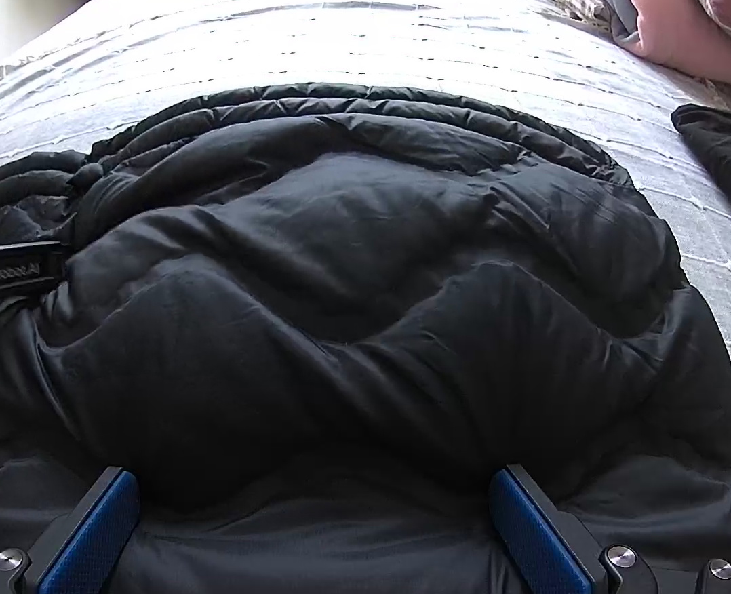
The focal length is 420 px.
<question>Say which is nearer to the lens: the spot at pixel (x=521, y=78) or the spot at pixel (x=175, y=531).</question>
<answer>The spot at pixel (x=175, y=531).</answer>
<question>Say which is nearer to the lens: the spot at pixel (x=354, y=449) or the spot at pixel (x=258, y=14).</question>
<answer>The spot at pixel (x=354, y=449).</answer>
<question>Say which is nearer to the lens: the spot at pixel (x=651, y=389) or the spot at pixel (x=312, y=38).</question>
<answer>The spot at pixel (x=651, y=389).</answer>
<question>What's the distance from my viewpoint to the spot at pixel (x=510, y=506)? In centimetres, please. No need to be exact.</question>
<answer>10 centimetres.</answer>
